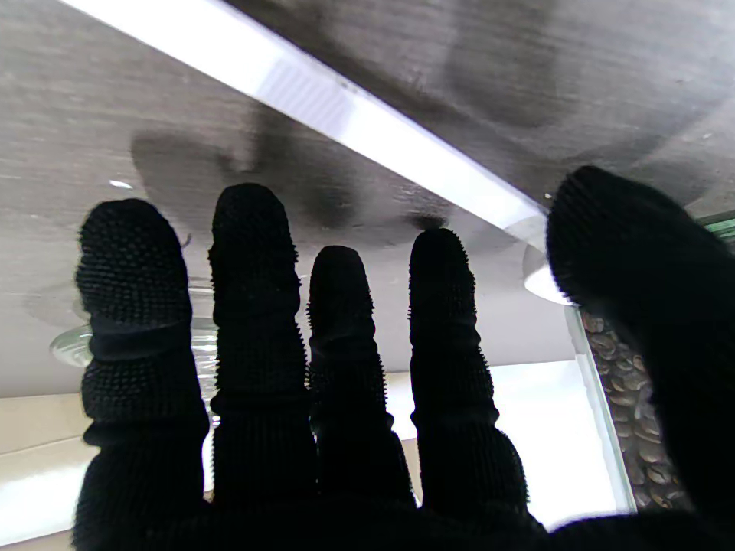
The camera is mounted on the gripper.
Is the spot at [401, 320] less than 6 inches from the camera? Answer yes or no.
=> no
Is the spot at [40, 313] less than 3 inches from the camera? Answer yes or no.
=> no
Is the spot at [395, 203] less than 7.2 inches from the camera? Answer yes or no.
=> yes
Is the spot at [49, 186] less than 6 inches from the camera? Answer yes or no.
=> yes
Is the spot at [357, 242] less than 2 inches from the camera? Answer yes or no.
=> no
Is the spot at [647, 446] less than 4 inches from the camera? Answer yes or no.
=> no
